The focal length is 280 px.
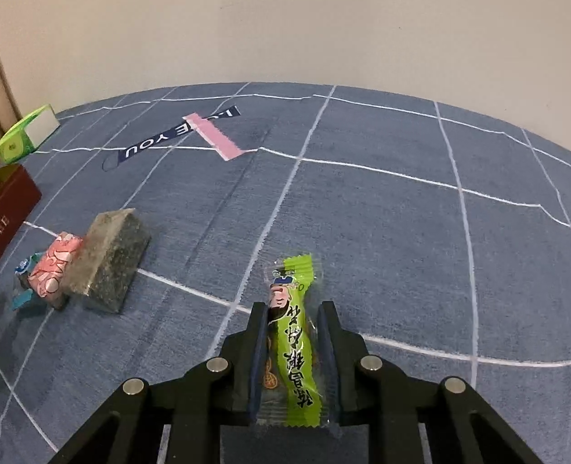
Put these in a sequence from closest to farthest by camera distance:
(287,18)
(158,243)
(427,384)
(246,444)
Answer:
(427,384), (246,444), (158,243), (287,18)

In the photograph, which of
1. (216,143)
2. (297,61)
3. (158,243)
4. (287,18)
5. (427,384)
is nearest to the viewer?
(427,384)

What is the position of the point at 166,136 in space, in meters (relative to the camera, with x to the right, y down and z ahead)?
(-0.127, -0.103, 0.267)

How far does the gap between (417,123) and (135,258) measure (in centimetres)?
27.3

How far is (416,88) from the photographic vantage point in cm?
28.1

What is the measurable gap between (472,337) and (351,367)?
0.083 metres

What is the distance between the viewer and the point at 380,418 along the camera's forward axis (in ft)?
0.171

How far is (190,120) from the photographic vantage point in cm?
28.3

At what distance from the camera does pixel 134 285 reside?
14.7cm

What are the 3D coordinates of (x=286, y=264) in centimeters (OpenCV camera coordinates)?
(0.0, 1.5, 12.7)

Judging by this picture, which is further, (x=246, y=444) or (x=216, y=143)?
(x=216, y=143)

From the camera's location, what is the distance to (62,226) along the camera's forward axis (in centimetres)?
19.2

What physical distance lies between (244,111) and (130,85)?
1.014 feet

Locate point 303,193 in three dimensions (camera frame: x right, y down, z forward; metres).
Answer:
(0.012, -0.026, 0.185)

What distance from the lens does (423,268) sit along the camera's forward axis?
0.139 m

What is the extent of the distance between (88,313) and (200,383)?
12.1 centimetres

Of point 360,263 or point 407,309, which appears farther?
point 360,263

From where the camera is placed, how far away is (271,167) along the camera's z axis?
0.207 m

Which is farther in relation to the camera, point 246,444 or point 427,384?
point 246,444

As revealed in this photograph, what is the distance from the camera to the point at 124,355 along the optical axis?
0.118m

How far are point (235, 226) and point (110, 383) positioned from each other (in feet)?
0.390

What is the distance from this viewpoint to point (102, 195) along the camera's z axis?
0.213 meters

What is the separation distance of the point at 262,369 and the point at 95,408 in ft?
0.333
